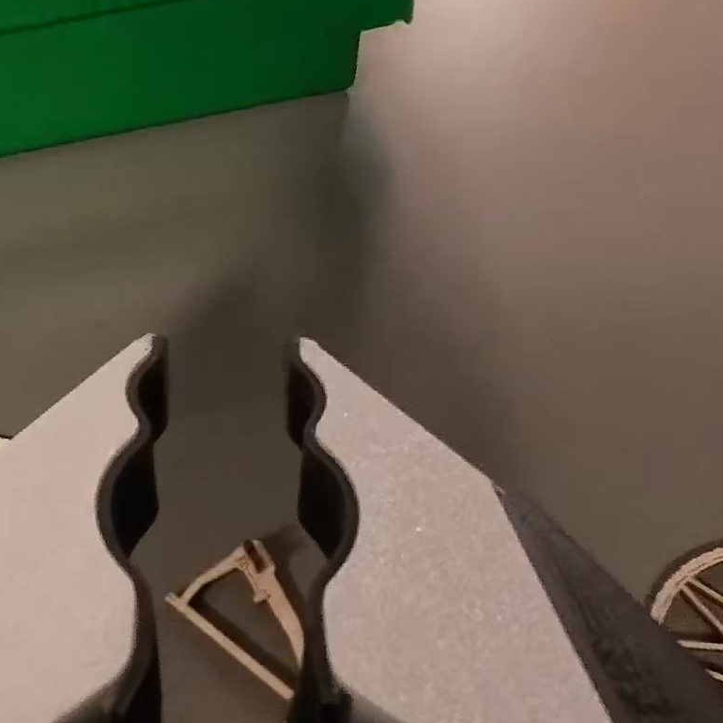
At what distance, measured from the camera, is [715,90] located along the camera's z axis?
31.6 cm

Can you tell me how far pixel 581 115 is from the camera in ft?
1.006

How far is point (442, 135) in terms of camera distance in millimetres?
299

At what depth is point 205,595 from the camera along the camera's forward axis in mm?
187
